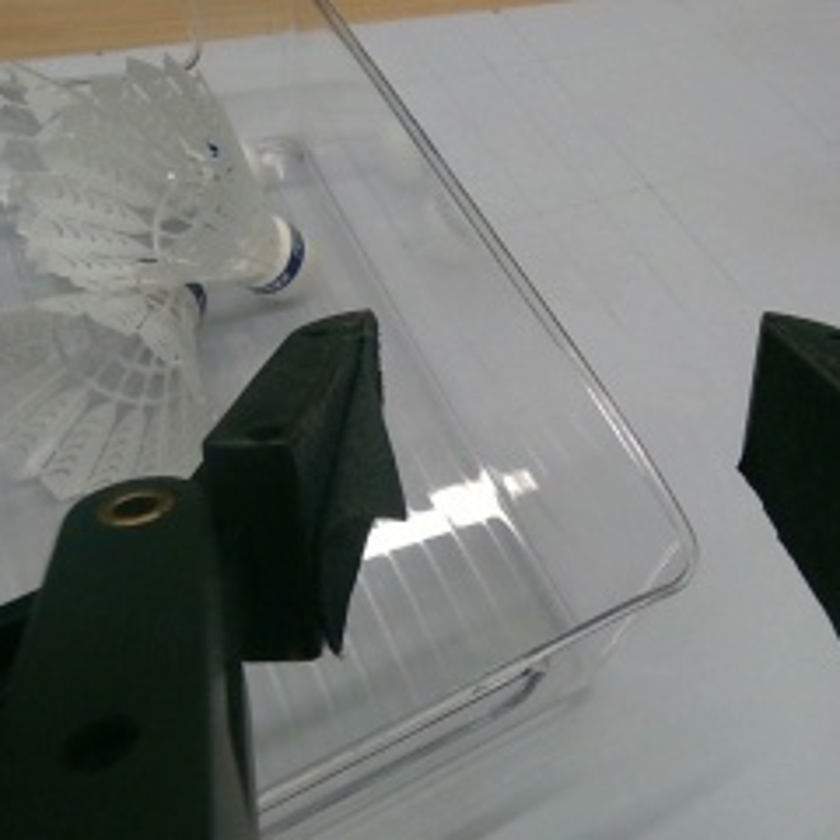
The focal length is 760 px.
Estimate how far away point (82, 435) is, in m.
0.219
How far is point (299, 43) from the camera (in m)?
0.360
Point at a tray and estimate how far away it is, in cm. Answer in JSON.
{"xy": [540, 544], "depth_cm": 23.5}
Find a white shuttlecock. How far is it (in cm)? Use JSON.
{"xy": [145, 218], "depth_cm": 22.8}
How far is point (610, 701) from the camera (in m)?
0.212
